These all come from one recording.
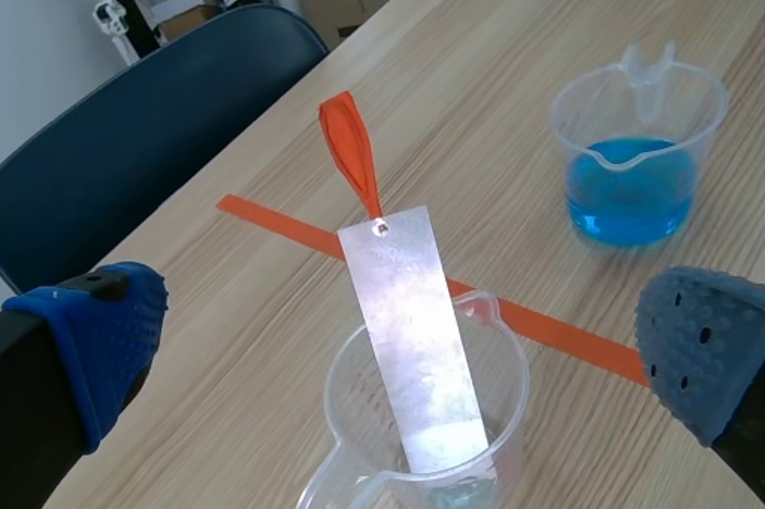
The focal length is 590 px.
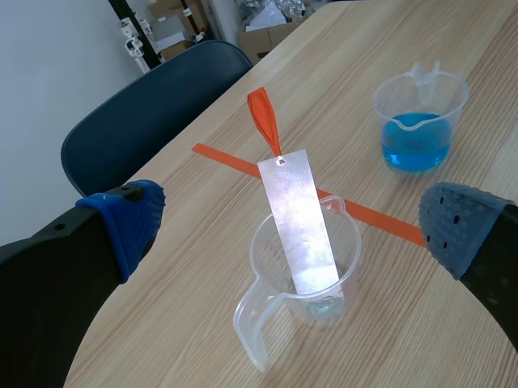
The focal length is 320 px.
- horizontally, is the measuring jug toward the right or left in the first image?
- Right.
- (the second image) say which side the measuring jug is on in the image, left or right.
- Right.
